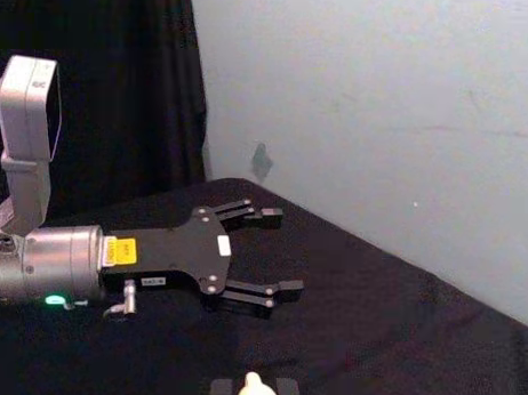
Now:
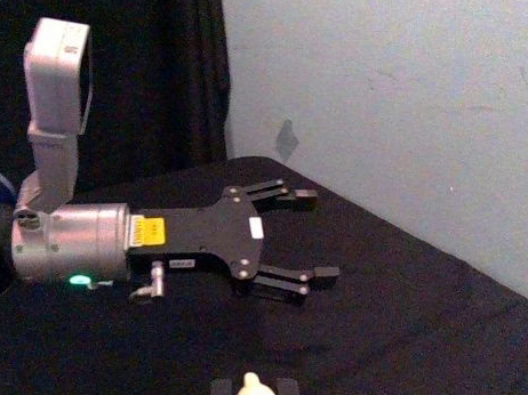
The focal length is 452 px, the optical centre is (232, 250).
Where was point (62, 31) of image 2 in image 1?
[31, 67]
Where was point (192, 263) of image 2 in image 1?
[163, 280]
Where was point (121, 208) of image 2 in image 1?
[94, 230]
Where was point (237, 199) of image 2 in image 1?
[205, 219]
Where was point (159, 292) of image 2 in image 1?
[131, 309]
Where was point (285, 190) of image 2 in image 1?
[252, 209]
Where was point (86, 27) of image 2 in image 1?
[53, 64]
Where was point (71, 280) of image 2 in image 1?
[46, 300]
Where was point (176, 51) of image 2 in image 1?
[153, 78]
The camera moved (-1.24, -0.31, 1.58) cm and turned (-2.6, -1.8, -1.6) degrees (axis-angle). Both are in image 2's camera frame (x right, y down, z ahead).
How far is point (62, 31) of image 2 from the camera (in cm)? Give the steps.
Match in image 1: (31, 67)
Lens distortion: small
Without the rotation = (31, 67) rotated by (2.6, 1.8, 1.6) degrees = (49, 40)
Parallax in x = 49 − 62 = -13 px
Pixels from centre = 49 − 232 = -183 px
Depth = (focal length × move right − pixels from centre × move ahead) ÷ parallax = (452 × (-1.24) − (-183) × 1.58) ÷ (-13) = (-560.48 − (-289.14)) ÷ (-13) = -271.34 ÷ (-13) = 20.9 cm
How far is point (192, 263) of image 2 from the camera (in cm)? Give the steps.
Match in image 1: (163, 280)
Lens distortion: small
Without the rotation = (163, 280) rotated by (2.6, 1.8, 1.6) degrees = (177, 258)
Parallax in x = 177 − 192 = -15 px
Pixels from centre = 177 − 232 = -55 px
Depth = (focal length × move right − pixels from centre × move ahead) ÷ parallax = (452 × (-1.24) − (-55) × 1.58) ÷ (-15) = (-560.48 − (-86.9)) ÷ (-15) = -473.58 ÷ (-15) = 31.6 cm
